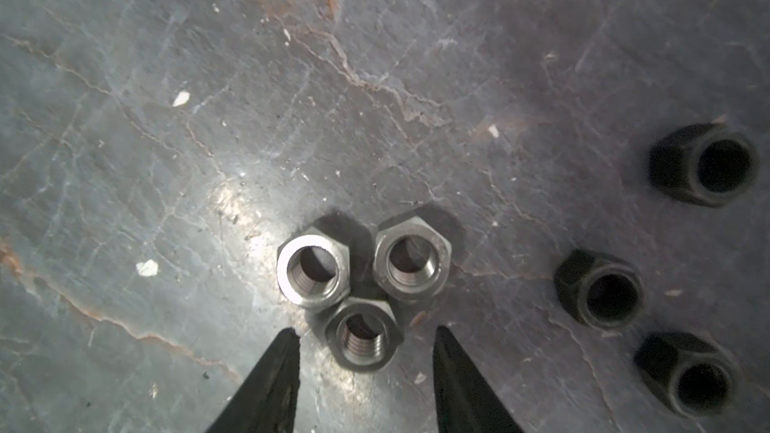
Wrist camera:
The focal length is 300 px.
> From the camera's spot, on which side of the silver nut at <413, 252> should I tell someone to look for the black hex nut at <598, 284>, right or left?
Right
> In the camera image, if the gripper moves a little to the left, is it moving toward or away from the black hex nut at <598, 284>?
Away from
